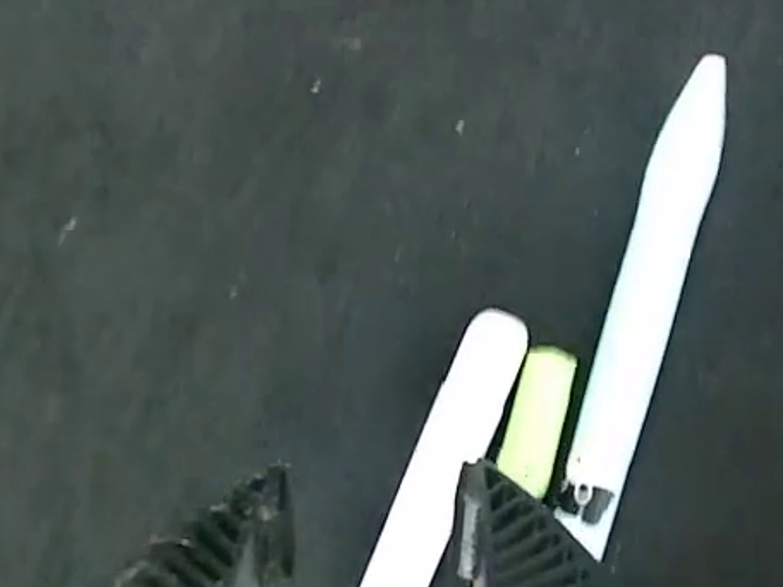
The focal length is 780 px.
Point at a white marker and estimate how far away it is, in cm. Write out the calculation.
Position in the image: (682, 167)
Opposite edges: (614, 294), (673, 312)
Span in the image = sqrt((673 - 614)^2 + (312 - 294)^2) = 62 px
Actual span ≈ 1.1 cm
Depth = focal length * actual span / span in the image = 780 * 1.1 / 62 = 13.8 cm
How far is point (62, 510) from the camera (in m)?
0.155
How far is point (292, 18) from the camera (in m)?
0.131
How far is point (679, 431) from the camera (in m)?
0.151
